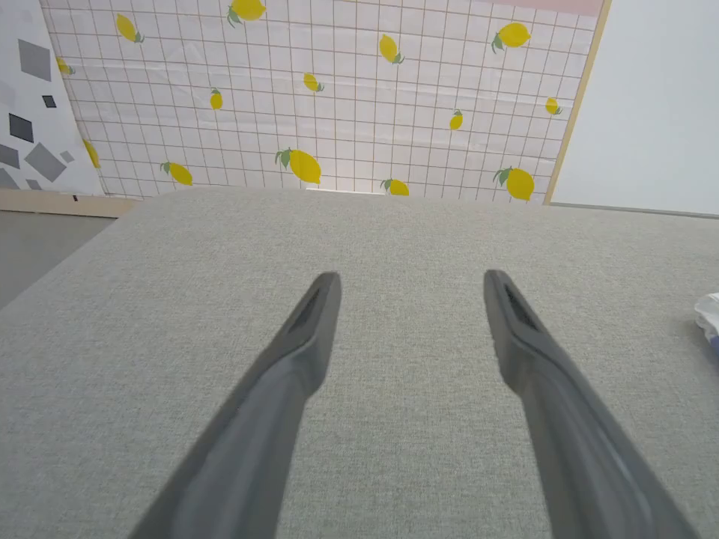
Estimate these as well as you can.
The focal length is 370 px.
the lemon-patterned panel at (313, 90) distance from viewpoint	35.0in
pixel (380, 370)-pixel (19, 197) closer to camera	pixel (380, 370)
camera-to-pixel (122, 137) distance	39.7in
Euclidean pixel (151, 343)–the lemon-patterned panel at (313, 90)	30.6in
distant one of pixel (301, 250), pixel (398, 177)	pixel (398, 177)
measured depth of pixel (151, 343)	11.2in
